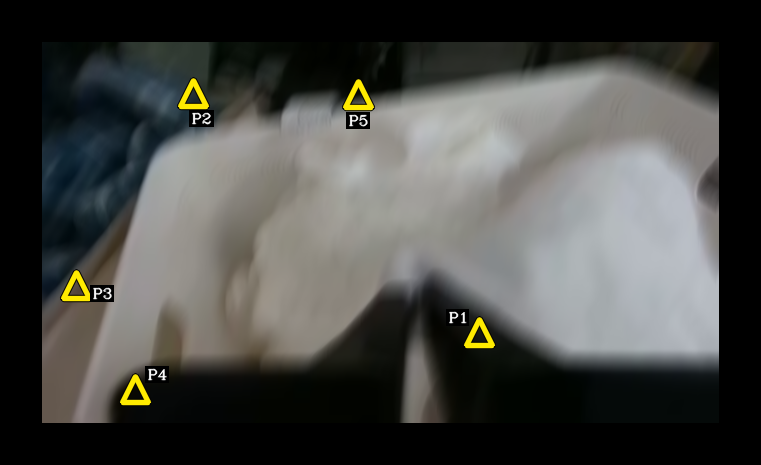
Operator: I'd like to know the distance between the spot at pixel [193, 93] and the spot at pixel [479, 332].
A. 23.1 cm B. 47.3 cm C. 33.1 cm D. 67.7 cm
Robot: C
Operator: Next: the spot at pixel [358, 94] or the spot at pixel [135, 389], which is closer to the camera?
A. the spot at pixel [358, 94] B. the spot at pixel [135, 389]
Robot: B
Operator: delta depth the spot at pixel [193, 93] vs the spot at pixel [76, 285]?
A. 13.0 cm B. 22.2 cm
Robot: A
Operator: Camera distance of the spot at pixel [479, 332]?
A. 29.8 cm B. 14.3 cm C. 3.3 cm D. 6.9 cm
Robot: D
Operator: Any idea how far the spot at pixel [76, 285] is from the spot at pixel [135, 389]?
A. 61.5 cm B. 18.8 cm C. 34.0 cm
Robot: B
